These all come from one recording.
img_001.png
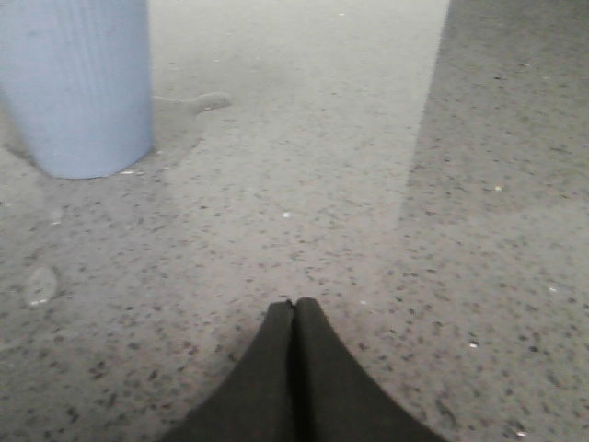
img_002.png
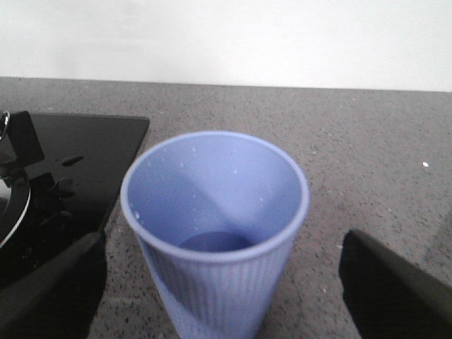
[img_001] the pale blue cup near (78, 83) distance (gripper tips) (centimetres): 14
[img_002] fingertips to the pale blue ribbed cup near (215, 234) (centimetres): 10
